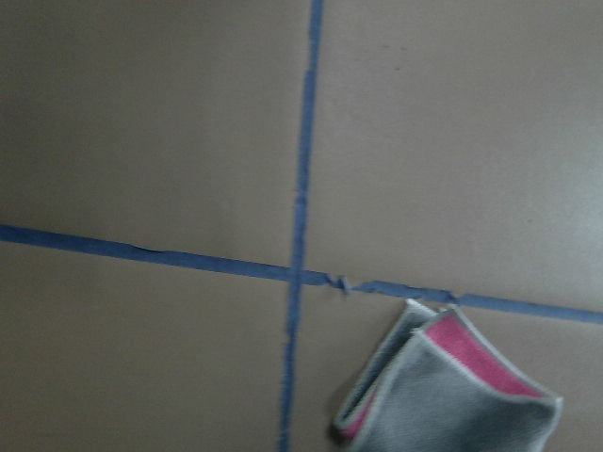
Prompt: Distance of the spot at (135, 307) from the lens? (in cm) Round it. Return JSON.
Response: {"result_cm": 28}

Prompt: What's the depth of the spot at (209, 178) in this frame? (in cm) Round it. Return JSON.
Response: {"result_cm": 31}

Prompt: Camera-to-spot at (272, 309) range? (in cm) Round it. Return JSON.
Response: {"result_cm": 31}

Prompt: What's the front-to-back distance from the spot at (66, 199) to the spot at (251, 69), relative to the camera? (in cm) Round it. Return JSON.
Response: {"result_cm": 5}

